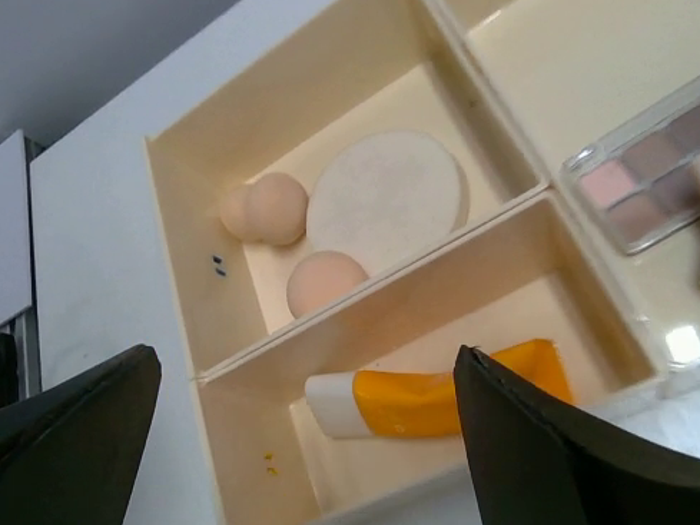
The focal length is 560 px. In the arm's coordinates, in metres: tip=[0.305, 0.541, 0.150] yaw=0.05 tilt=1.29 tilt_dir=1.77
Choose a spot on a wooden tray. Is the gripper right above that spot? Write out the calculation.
Wooden tray: pixel (351, 315)
Where the gripper would land: (431, 419)
Error right in the image ~ -0.021 m
Error up in the image ~ 0.039 m
Image right, in the arm's axes = (cos(yaw), sin(yaw)) = (cos(0.05), sin(0.05)) = (0.999, 0.050)
Image up, in the arm's axes = (-sin(yaw), cos(yaw)) = (-0.050, 0.999)
Move = error right * image right + error up * image up = -0.021 * (0.999, 0.050) + 0.039 * (-0.050, 0.999) = (-0.023, 0.038) m
Target = tip + move = (0.305, 0.541) + (-0.023, 0.038) = (0.282, 0.579) m
Distance to move = sqrt((-0.023)**2 + 0.038**2) = 0.044 m
Lined up (within 0.02 m)? 0.044 >= 0.02, so no
